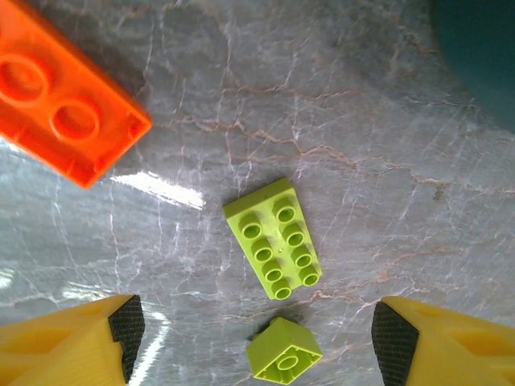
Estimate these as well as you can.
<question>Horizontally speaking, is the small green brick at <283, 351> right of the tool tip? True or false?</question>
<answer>True.</answer>
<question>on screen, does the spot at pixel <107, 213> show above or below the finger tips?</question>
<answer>The spot at pixel <107, 213> appears above the finger tips in the picture.</answer>
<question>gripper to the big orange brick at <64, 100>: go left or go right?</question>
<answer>Going by the photo, left.</answer>
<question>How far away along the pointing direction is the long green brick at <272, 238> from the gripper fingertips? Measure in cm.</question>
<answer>Close to 5.3 cm.</answer>
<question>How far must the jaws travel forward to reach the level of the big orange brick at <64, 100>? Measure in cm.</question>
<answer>Still 2.2 cm.</answer>
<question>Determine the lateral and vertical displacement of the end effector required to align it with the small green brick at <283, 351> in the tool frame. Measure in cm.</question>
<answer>Move 1.5 cm right and 8.3 cm down.</answer>
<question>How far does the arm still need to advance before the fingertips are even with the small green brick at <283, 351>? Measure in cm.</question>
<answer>Still 5.1 cm.</answer>
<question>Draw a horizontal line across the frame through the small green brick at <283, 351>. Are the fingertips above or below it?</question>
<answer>The fingertips appear above the small green brick at <283, 351> in the frame.</answer>
